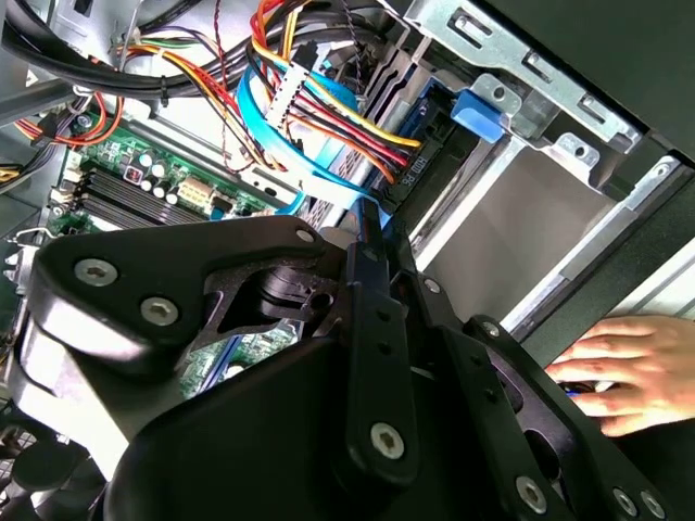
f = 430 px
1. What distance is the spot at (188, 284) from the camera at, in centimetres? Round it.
~8 centimetres.
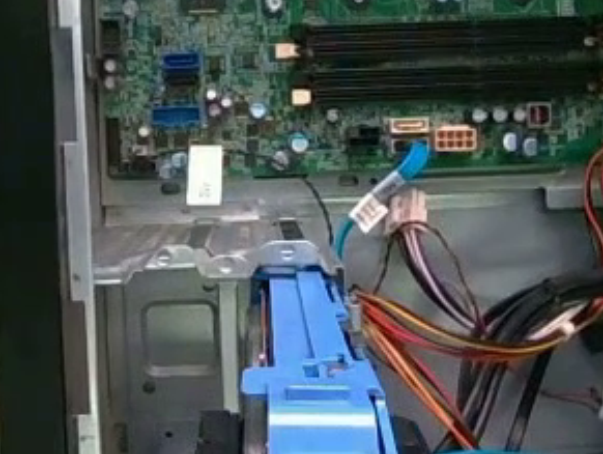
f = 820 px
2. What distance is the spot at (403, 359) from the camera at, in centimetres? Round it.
~35 centimetres.
